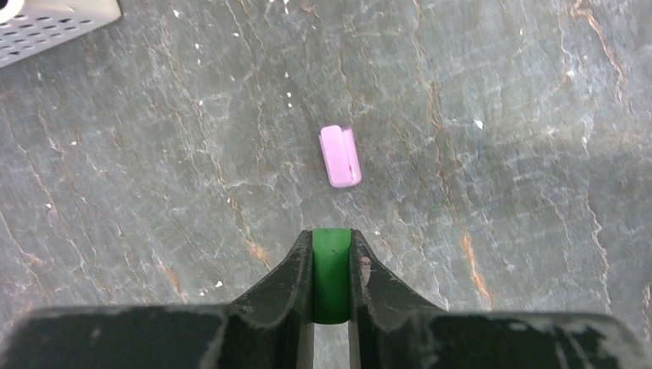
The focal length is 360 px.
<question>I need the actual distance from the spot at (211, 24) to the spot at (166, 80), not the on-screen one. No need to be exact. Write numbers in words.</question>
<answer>fifty-eight millimetres</answer>
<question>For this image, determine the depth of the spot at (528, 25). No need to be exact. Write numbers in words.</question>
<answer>two hundred thirteen millimetres</answer>
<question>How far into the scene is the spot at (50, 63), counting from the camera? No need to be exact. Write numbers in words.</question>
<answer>three hundred seven millimetres</answer>
